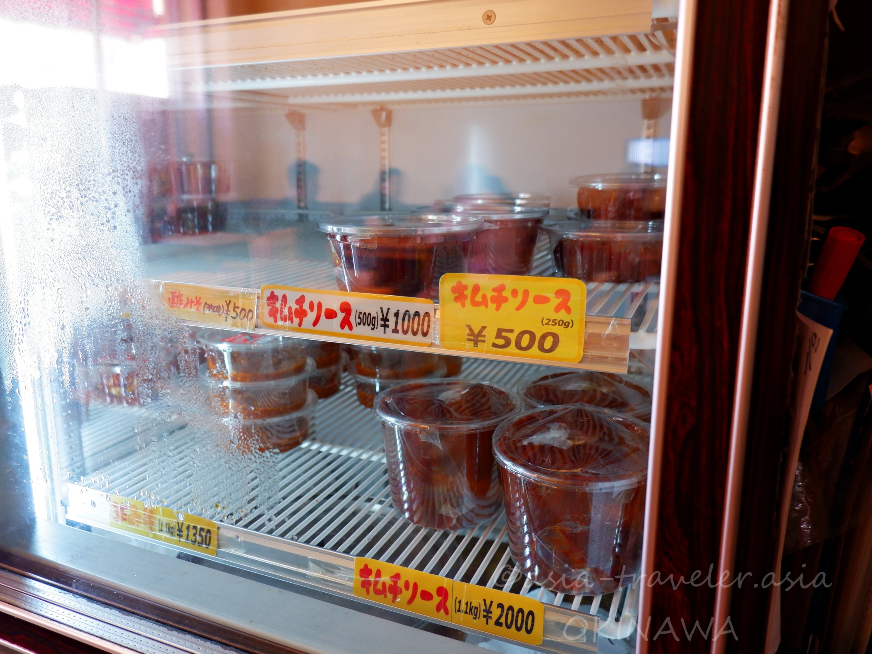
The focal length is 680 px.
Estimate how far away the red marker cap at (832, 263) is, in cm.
42.4
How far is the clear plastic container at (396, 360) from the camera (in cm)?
91.9
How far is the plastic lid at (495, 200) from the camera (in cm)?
90.6
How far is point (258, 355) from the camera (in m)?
0.754
